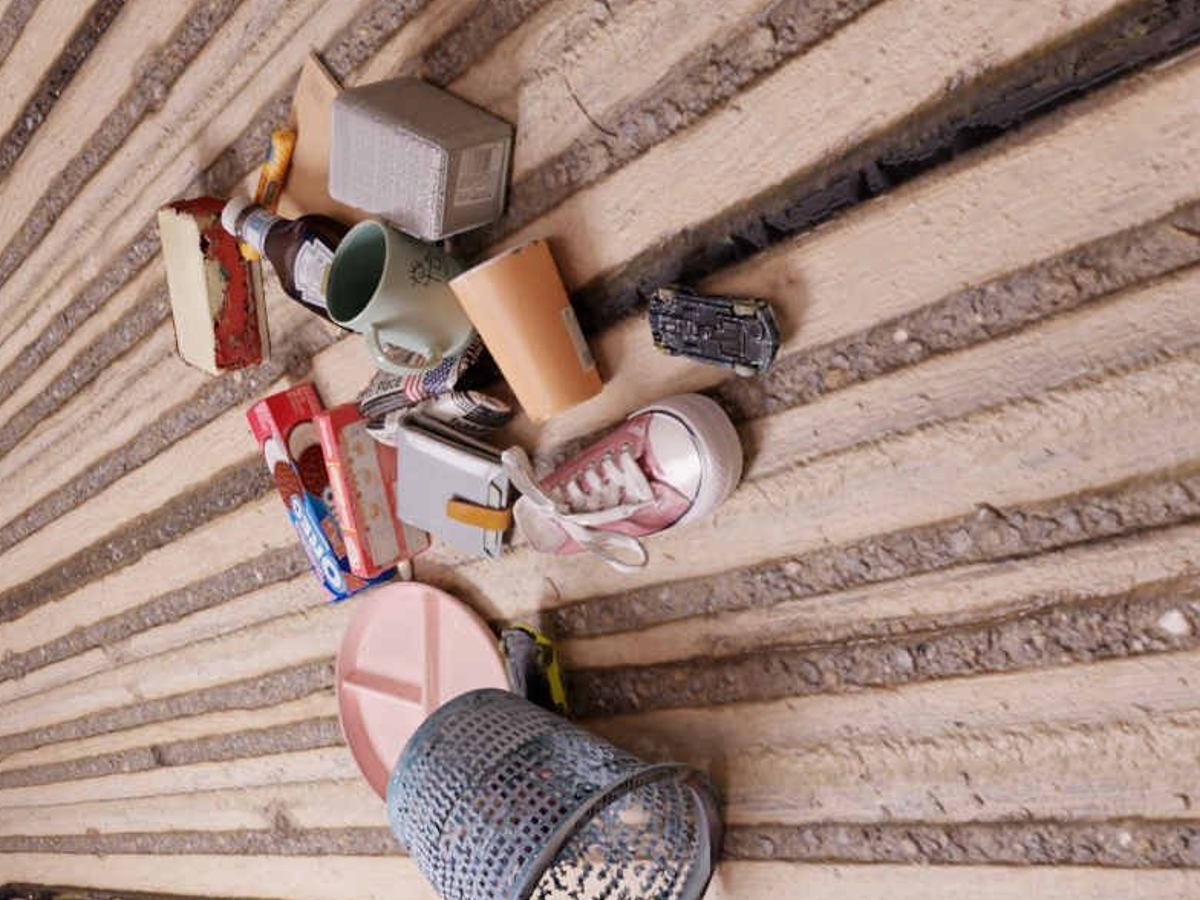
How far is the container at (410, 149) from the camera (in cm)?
105.8
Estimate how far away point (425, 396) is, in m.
1.13
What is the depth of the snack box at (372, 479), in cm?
125.1
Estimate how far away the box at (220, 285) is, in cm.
137.8
